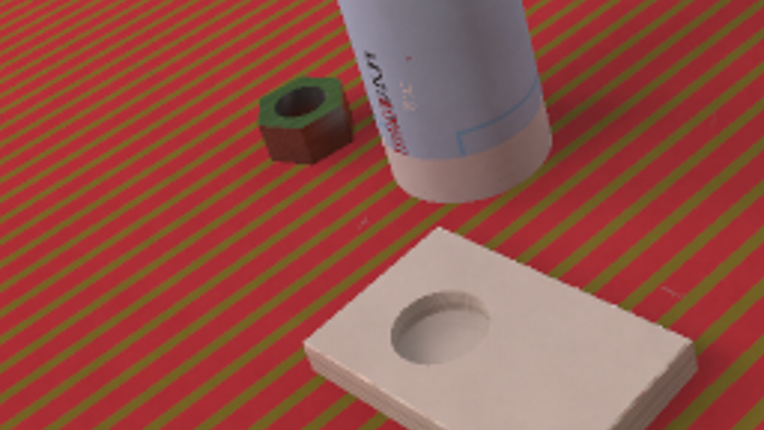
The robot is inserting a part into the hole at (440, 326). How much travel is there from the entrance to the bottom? Approximately 6mm.
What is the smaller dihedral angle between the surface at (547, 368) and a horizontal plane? Approximately 0 deg.
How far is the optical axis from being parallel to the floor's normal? Approximately 53 deg.
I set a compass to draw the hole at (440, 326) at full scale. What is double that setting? Approximately 24mm.
